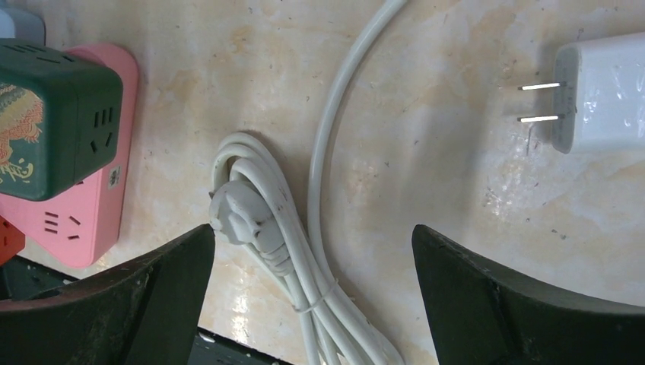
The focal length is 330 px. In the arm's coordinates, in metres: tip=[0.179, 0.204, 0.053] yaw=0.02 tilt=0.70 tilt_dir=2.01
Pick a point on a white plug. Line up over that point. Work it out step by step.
White plug: pixel (240, 213)
Spot straight below the gripper: (339, 204)
Error right in the picture ≈ -0.041 m
Error up in the picture ≈ 0.002 m
Picture right, in the arm's axes = (cos(yaw), sin(yaw)) = (cos(0.02), sin(0.02)) = (1.000, 0.020)
Picture up, in the arm's axes = (-sin(yaw), cos(yaw)) = (-0.020, 1.000)
Move = error right * picture right + error up * picture up = -0.041 * (1.000, 0.020) + 0.002 * (-0.020, 1.000) = (-0.041, 0.001) m
Goal = tip + move = (0.179, 0.204) + (-0.041, 0.001) = (0.138, 0.205) m
Distance to move = sqrt((-0.041)^2 + 0.001^2) = 0.041 m
Already lined up (within 0.02 m)? 0.041 >= 0.02, so no
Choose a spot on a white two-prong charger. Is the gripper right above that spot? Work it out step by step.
White two-prong charger: pixel (601, 90)
Spot straight below the gripper: (339, 204)
Error right in the picture ≈ 0.103 m
Error up in the picture ≈ 0.062 m
Picture right, in the arm's axes = (cos(yaw), sin(yaw)) = (cos(0.02), sin(0.02)) = (1.000, 0.020)
Picture up, in the arm's axes = (-sin(yaw), cos(yaw)) = (-0.020, 1.000)
Move = error right * picture right + error up * picture up = 0.103 * (1.000, 0.020) + 0.062 * (-0.020, 1.000) = (0.102, 0.064) m
Goal = tip + move = (0.179, 0.204) + (0.102, 0.064) = (0.281, 0.268) m
Distance to move = sqrt(0.102^2 + 0.064^2) = 0.120 m
Lined up (within 0.02 m)? 0.120 >= 0.02, so no
